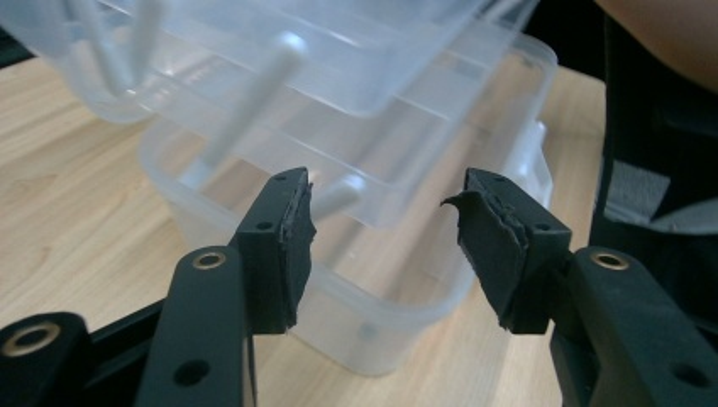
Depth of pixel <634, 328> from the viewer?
2.2 inches
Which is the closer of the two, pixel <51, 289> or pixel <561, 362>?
pixel <561, 362>
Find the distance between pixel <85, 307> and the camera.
9.4 inches
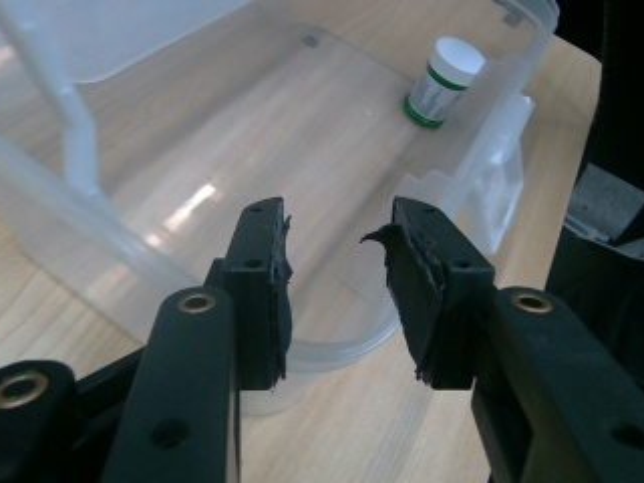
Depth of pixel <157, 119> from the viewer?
11.1 inches
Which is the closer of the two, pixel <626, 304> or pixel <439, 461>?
pixel <439, 461>
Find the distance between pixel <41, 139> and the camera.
9.8 inches
